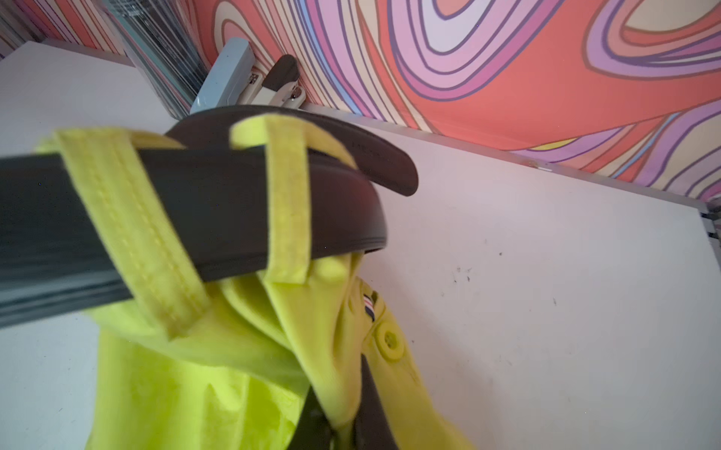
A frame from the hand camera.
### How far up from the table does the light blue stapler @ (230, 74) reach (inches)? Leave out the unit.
2.7

